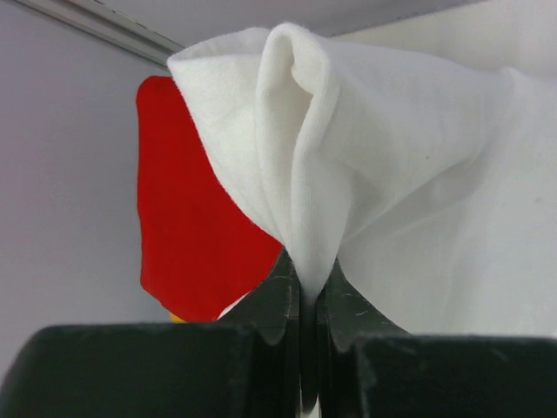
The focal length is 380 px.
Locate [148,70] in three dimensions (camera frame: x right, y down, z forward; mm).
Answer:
(-166, -177, 495)

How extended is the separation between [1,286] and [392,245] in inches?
15.32

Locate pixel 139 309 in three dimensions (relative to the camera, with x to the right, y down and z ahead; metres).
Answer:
(-0.182, 0.133, 0.511)

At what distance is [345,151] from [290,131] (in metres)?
0.02

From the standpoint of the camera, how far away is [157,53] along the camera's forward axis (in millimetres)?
486

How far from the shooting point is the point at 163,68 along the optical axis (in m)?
0.51

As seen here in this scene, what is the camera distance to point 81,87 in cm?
43.8

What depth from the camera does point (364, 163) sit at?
13.0 centimetres

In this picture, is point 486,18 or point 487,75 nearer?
point 487,75

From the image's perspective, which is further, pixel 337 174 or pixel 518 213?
pixel 518 213

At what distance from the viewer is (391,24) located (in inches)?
12.90

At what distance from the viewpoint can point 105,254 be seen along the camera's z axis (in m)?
0.47

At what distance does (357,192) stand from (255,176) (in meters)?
0.04

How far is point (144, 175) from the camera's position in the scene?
36.2 cm

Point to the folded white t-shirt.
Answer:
(456, 165)

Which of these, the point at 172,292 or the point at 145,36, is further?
the point at 145,36

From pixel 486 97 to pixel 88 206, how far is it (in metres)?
0.42

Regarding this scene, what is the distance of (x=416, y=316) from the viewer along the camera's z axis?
0.26 metres
